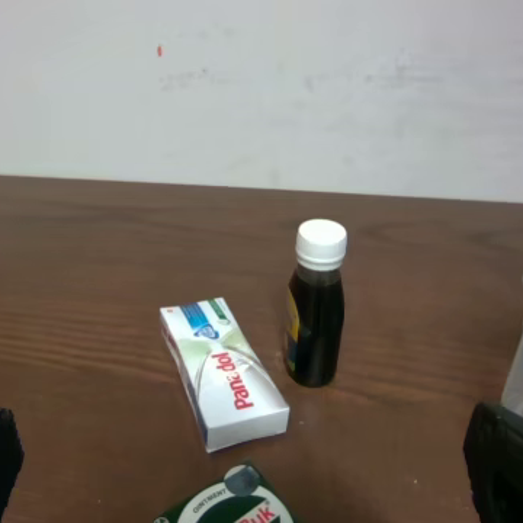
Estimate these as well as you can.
What's the range from the camera to the white cap at (323, 234)? Use a full sentence. The camera sees the white cap at (323, 234) at a depth of 276 mm.
Would a 10 mm slot accommodate the white cap at (323, 234) widthwise? No.
What does the white Panadol box at (236, 400) measure across? Use a full sentence. A gripper closing on the white Panadol box at (236, 400) needs an opening of about 49 mm.
